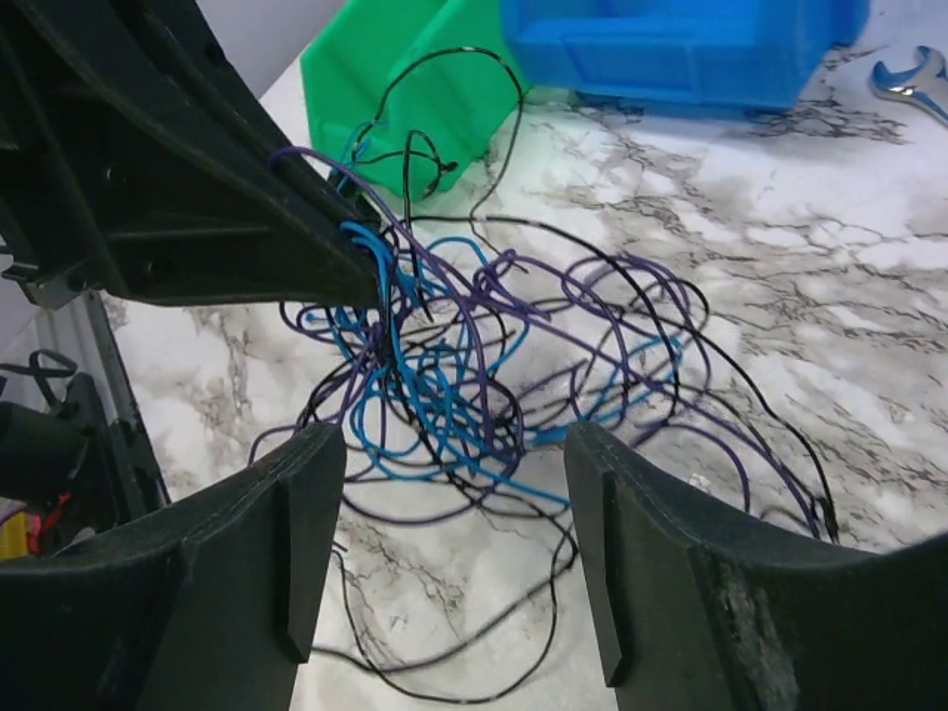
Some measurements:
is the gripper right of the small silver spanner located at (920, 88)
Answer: No
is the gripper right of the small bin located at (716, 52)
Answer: No
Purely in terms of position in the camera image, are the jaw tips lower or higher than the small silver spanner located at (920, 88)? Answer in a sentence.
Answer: In the camera image, the jaw tips appear lower than the small silver spanner located at (920, 88).
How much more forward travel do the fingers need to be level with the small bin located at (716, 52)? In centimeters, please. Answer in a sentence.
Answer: The forward distance from the fingertips along the tool axis to the small bin located at (716, 52) is 16.5 centimeters.
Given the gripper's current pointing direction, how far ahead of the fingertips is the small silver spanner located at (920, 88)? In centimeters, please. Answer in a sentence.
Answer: The along-axis distance from the fingertips to the small silver spanner located at (920, 88) works out to 15.4 centimeters.
